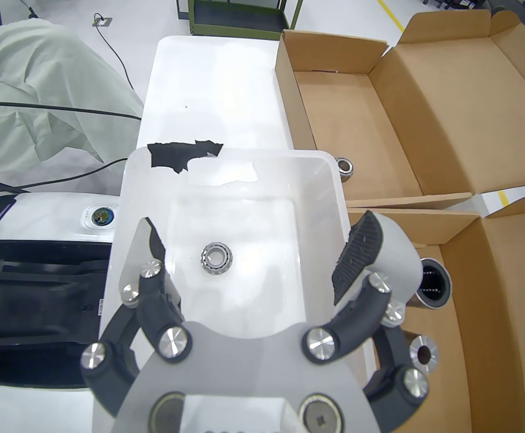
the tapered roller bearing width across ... 3.7 cm
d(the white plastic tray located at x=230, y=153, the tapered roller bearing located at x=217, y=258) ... 12.3 cm
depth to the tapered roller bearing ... 23.3 cm
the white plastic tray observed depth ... 18.4 cm
